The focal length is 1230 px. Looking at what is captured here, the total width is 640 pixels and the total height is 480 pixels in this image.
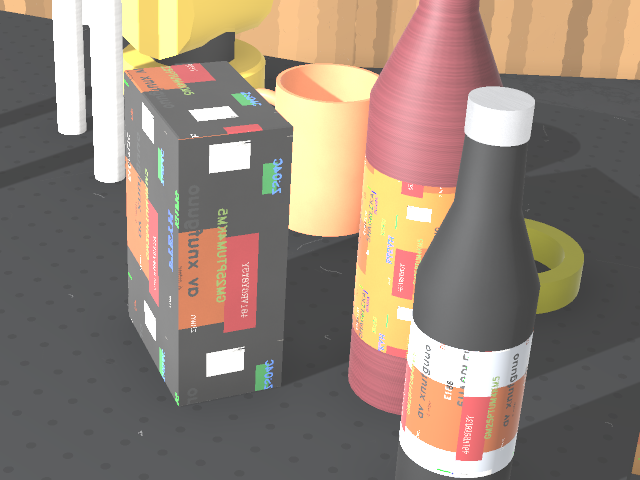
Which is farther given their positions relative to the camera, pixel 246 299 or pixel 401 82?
pixel 246 299

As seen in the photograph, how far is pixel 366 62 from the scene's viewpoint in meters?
3.693

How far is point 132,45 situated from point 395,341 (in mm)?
528

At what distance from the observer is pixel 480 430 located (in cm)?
60.2

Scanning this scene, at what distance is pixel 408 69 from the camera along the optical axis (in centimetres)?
64.6

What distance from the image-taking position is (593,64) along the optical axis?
12.169 ft

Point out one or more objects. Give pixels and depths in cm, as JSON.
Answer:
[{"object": "box", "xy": [207, 227], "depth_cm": 67.5}, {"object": "bottle", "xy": [474, 308], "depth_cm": 57.0}]

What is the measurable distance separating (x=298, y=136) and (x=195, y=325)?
237 mm

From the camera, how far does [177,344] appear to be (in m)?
0.704

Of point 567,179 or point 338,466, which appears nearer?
point 338,466

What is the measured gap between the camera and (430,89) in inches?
25.23

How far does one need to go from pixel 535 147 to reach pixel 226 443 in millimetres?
513

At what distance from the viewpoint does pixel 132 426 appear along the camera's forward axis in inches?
27.72

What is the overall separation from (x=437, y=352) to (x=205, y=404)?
19.1cm

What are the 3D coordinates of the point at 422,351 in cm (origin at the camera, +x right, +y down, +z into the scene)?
(5.0, 5.4, 59.7)

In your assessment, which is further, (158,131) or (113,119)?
(113,119)

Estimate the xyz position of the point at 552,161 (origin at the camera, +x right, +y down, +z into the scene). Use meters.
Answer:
(0.203, -0.069, 1.074)

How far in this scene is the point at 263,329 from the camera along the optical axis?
2.368 feet
